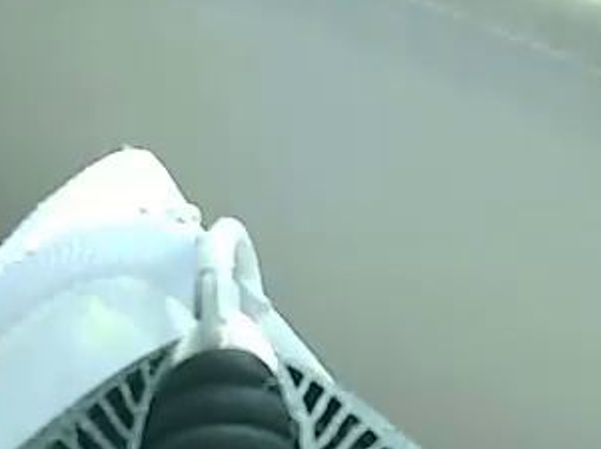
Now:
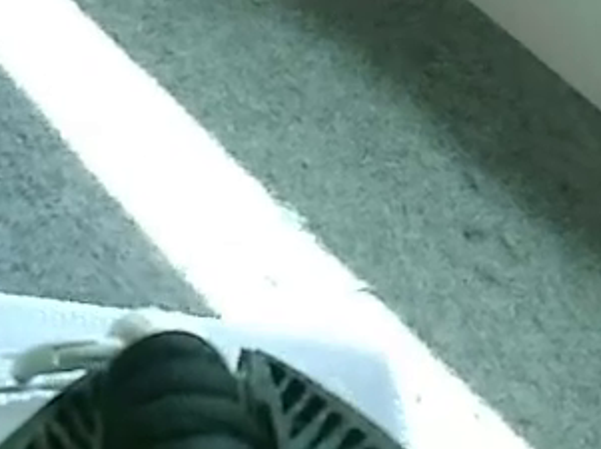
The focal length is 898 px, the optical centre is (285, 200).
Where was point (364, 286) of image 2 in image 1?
out of view
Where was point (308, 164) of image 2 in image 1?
out of view
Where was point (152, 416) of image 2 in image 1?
on the gripper
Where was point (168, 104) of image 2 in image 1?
out of view
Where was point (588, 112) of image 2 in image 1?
out of view
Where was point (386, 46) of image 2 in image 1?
out of view
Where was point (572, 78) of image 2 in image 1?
out of view
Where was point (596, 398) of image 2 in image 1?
out of view
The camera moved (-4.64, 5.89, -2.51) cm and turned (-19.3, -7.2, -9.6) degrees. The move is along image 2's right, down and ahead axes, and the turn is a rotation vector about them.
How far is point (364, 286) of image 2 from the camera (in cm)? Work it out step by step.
Match in image 1: out of view, so can't triangulate
Estimated depth: about 40.3 cm
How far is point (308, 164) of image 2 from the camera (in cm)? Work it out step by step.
Match in image 1: out of view, so can't triangulate
Estimated depth: about 43.4 cm
